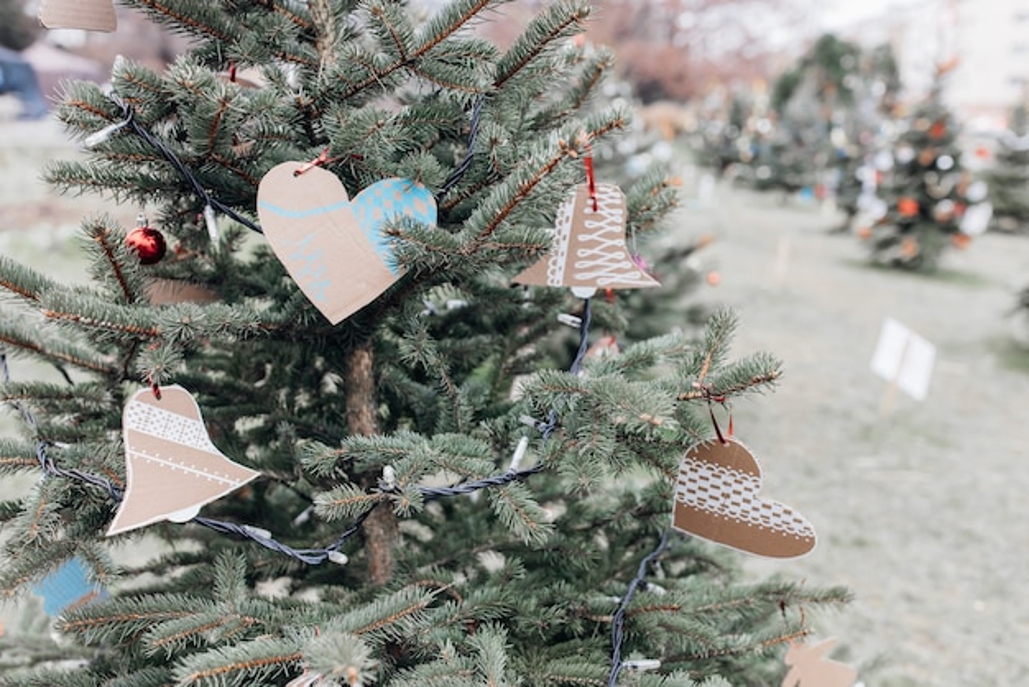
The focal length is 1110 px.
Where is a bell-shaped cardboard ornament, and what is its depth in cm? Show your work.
Location: (170, 461)
Endpoints: (170, 387), (173, 521)
Size in the image = sqrt((173 - 170)^2 + (521 - 387)^2) = 134 px
Real size: about 11.0 cm
Depth = focal length * real size / size in the image = 1110 * 11.0 / 134 = 91.1 cm
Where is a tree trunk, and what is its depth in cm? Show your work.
Location: (370, 428)
Endpoints: (357, 345), (383, 582)
Size in the image = sqrt((383 - 357)^2 + (582 - 345)^2) = 238 px
Real size: about 23.8 cm
Depth = focal length * real size / size in the image = 1110 * 23.8 / 238 = 111.0 cm
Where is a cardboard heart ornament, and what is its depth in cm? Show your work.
Location: (337, 234)
Endpoints: (258, 204), (392, 253)
Size in the image = sqrt((392 - 258)^2 + (253 - 204)^2) = 143 px
Real size: about 11.6 cm
Depth = focal length * real size / size in the image = 1110 * 11.6 / 143 = 90.0 cm
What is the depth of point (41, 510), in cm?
89.0
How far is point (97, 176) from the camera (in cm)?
92.2
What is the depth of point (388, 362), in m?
1.142
